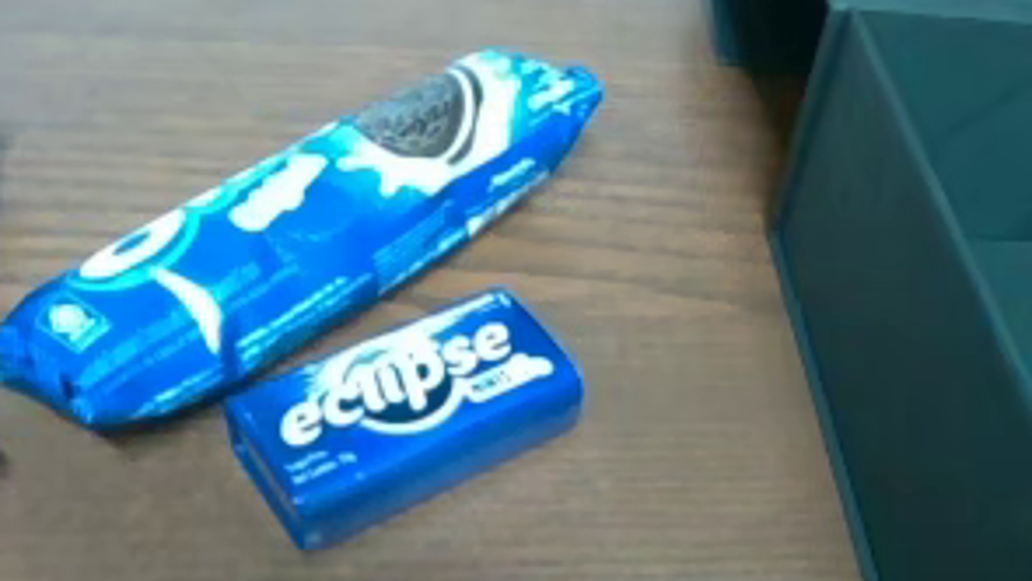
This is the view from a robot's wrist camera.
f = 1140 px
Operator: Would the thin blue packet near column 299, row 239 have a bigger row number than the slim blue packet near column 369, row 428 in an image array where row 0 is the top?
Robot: no
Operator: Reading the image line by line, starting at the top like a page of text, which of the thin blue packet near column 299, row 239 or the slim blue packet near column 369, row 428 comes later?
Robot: the slim blue packet
